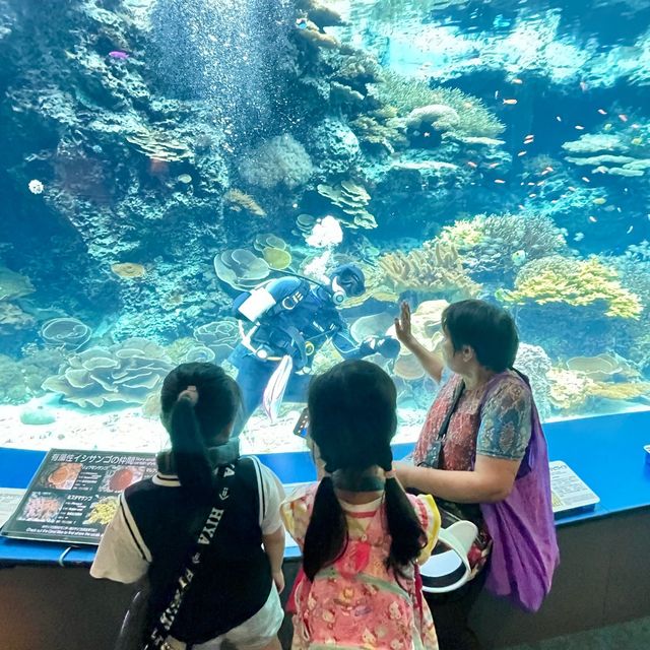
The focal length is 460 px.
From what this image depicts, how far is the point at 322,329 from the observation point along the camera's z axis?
2.84 metres

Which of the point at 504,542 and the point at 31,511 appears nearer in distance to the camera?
the point at 504,542

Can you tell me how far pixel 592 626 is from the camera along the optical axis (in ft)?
6.87

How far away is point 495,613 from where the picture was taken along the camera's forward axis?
194 cm

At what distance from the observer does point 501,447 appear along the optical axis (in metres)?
1.36

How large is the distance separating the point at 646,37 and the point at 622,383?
4.96 metres

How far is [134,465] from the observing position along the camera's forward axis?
208 cm

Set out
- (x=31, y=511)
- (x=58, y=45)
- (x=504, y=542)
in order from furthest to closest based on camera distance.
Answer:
(x=58, y=45) → (x=31, y=511) → (x=504, y=542)

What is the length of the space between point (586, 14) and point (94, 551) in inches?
297

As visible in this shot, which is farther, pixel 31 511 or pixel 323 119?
pixel 323 119

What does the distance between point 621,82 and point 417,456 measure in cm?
734

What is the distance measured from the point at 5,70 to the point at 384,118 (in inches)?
147

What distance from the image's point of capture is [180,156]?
452 centimetres

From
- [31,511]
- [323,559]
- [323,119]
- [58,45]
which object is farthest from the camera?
[323,119]

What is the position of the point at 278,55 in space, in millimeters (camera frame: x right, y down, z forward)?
(-443, -2585, 4383)

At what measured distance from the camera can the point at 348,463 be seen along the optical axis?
106 centimetres

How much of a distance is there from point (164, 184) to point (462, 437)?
4.07 meters

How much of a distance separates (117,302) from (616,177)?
7078 millimetres

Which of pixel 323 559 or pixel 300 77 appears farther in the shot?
pixel 300 77

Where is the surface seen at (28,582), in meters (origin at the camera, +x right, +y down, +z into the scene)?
(-1.14, 0.99, 1.77)

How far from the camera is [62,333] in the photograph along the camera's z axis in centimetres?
463

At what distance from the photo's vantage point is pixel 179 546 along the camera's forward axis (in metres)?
1.15

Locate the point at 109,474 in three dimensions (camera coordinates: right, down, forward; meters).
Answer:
(-0.96, 0.67, 2.04)
